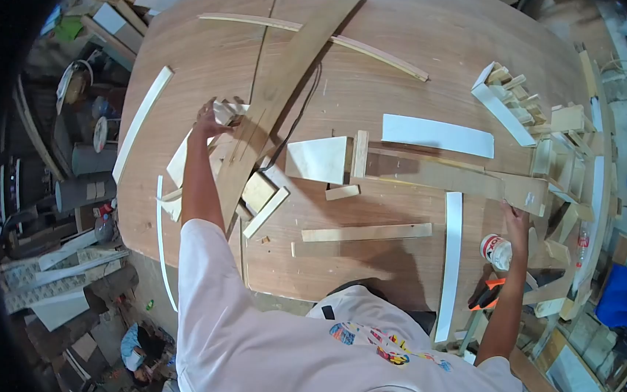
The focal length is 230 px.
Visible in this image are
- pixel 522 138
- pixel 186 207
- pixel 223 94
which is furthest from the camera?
pixel 223 94

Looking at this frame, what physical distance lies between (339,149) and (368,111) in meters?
0.24

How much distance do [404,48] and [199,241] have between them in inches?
27.01

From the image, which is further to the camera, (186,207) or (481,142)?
(481,142)

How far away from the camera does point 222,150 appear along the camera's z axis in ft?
2.10

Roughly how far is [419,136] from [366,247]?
33.7 centimetres

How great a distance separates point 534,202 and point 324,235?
20.95 inches

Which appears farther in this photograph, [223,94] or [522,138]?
[223,94]

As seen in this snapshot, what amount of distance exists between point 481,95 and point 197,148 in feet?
2.44

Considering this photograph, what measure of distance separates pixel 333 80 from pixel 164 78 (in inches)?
26.38

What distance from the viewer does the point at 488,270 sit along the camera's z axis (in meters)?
0.53

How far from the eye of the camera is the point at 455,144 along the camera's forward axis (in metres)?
0.53

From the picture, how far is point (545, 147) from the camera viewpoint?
40.4 cm

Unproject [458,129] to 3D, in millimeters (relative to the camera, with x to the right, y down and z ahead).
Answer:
(394, -192, 515)

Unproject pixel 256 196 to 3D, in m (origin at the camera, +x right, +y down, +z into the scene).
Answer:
(-0.162, 0.000, 0.633)

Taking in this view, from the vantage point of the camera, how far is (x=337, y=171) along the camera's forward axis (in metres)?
0.41

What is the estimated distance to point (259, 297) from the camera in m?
1.62

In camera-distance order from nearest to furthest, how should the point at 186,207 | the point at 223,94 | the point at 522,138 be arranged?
the point at 186,207 < the point at 522,138 < the point at 223,94

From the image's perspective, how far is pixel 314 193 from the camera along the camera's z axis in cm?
61.5

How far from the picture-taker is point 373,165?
473mm

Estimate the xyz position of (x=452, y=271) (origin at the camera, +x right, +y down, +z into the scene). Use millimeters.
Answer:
(400, 220, 540)

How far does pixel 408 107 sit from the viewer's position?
1.765ft

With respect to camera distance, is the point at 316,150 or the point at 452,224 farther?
the point at 452,224
